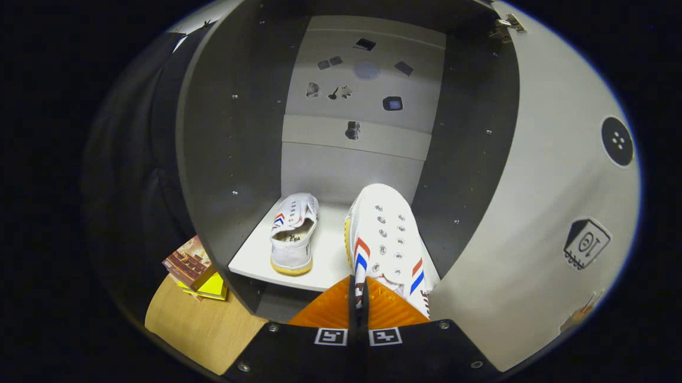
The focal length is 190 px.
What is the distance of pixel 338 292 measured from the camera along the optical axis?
0.363ft

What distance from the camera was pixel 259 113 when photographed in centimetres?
29.6

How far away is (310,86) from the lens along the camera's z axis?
0.39m

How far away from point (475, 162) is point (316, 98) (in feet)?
1.18

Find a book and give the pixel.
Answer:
[192,263]

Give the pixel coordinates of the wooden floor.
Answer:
(201,325)

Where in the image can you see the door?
(537, 201)

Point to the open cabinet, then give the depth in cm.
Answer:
(223, 154), 22.5 cm

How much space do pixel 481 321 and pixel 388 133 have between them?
438 millimetres

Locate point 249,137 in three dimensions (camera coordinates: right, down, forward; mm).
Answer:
(-153, -102, 284)

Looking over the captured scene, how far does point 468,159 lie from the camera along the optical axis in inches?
9.90

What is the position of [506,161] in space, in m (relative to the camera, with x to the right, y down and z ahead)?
(0.192, -0.043, 0.164)

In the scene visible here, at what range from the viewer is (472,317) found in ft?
0.45

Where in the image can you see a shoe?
[387,242]

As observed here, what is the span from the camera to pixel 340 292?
0.363ft

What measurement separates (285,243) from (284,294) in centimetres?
26.3

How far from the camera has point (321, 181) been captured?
474 millimetres

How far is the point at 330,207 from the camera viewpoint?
1.556 feet

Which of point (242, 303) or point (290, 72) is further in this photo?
point (290, 72)

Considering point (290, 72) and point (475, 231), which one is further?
point (290, 72)

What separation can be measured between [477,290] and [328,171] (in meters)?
0.41

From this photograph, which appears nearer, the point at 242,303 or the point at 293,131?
the point at 242,303

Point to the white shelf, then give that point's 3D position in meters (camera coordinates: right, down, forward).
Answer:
[254, 259], at (-0.139, 0.120, 0.265)
